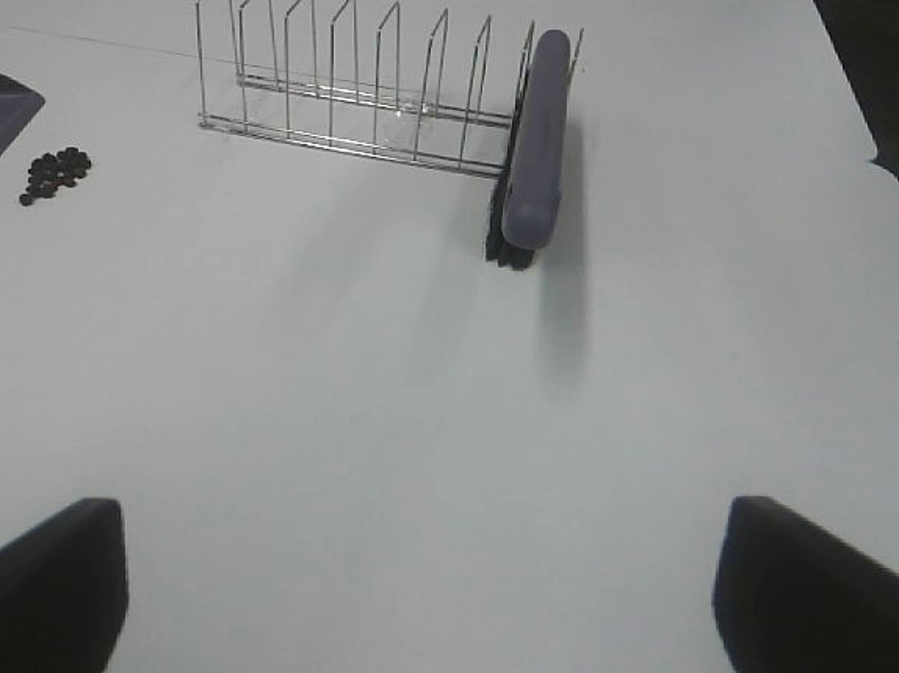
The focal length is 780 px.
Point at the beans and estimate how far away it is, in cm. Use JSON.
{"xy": [57, 172], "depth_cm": 59.5}
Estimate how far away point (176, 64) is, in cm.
73.0
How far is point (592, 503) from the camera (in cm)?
42.9
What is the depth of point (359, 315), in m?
0.518
